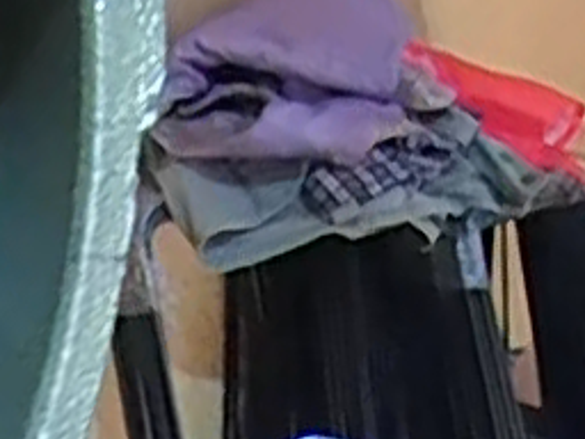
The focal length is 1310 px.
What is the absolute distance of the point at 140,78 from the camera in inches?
8.82

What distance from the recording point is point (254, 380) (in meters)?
1.836

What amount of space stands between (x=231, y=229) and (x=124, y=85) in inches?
53.34

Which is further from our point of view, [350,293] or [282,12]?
[350,293]

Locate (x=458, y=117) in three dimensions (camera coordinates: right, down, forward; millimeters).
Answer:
(192, -118, 1542)

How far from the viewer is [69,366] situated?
0.732 ft

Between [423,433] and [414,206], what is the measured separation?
0.369 metres

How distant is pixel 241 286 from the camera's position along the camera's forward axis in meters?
1.800

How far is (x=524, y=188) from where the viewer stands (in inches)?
64.24

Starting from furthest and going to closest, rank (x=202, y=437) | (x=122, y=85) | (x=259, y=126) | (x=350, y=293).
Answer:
(x=202, y=437)
(x=350, y=293)
(x=259, y=126)
(x=122, y=85)

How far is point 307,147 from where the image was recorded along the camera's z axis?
4.867 feet

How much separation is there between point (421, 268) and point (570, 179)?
23.6cm

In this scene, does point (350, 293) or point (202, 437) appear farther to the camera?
point (202, 437)

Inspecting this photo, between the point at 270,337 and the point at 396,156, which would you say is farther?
the point at 270,337

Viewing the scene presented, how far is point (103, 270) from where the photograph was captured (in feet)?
0.741

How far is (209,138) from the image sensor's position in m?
1.585

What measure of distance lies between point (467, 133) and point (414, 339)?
0.279 metres

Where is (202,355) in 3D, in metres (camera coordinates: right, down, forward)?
(-0.127, 0.191, 1.834)

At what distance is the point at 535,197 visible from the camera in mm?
1661

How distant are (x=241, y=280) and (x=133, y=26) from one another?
158.7cm

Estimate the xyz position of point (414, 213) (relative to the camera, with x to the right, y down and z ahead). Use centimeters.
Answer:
(14.0, -0.6, 152.1)

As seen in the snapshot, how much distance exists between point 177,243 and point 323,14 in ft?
1.033

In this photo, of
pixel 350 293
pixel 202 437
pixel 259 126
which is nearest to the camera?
pixel 259 126
